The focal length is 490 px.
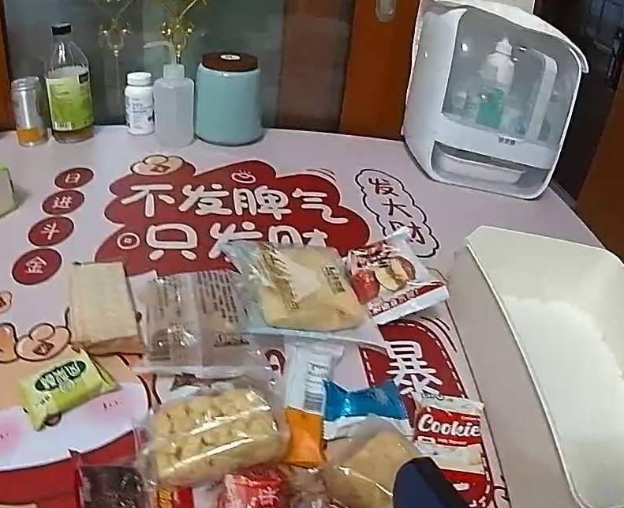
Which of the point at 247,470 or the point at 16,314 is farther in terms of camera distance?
the point at 16,314

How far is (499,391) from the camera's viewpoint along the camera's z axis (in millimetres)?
386

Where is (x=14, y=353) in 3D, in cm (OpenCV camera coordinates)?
(-25.7, 8.3, 36.0)

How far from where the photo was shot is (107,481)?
27.1 cm

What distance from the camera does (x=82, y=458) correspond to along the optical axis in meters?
0.298

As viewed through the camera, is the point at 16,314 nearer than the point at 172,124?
Yes

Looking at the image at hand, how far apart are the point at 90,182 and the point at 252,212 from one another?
23.0 cm

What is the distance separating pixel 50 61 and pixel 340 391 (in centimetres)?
64.6

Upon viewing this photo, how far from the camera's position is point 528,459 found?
1.058 feet

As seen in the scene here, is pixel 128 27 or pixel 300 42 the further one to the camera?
pixel 300 42

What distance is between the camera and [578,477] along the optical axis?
36.6 centimetres

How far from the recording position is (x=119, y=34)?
72.4 cm

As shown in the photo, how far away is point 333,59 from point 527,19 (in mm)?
355

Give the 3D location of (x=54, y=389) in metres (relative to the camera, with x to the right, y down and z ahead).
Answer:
(-0.195, 0.102, 0.322)

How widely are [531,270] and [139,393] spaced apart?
0.447 m

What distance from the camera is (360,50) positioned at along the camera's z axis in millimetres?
812

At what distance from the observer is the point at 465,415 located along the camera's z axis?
1.252 ft

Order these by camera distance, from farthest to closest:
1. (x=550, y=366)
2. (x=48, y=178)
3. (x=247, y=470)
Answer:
(x=48, y=178), (x=550, y=366), (x=247, y=470)

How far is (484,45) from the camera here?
678 millimetres

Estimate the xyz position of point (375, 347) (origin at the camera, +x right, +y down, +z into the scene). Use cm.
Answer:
(6.1, 8.4, 44.4)

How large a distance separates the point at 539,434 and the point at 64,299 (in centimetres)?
43.6

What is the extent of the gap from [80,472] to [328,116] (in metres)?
0.763

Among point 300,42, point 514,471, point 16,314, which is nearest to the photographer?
point 514,471
